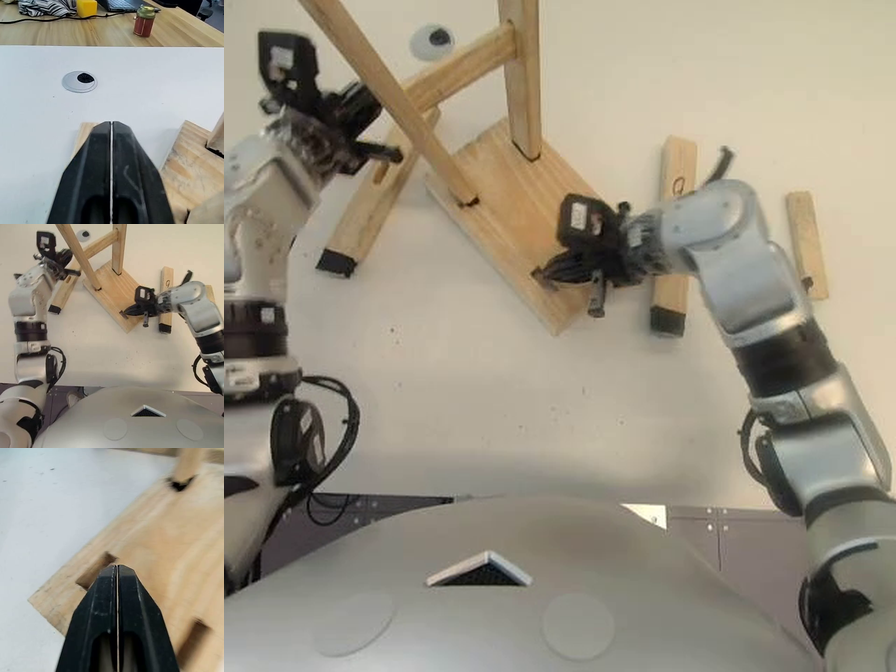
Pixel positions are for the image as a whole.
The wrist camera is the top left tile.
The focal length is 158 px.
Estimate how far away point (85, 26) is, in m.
0.471
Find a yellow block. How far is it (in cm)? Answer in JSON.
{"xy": [87, 6], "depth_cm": 49.3}
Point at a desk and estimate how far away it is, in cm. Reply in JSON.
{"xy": [93, 30], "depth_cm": 46.0}
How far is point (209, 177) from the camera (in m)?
0.158
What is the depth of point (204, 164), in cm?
16.7
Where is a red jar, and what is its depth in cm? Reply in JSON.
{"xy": [144, 20], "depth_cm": 43.9}
